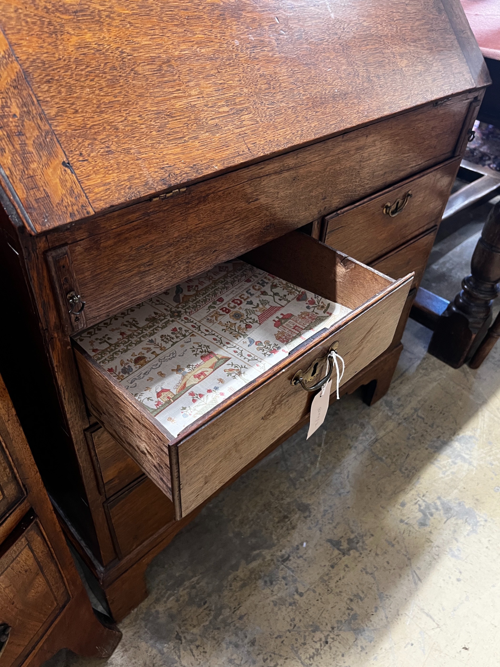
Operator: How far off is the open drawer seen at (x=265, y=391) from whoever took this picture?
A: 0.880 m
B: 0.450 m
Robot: A: 0.880 m
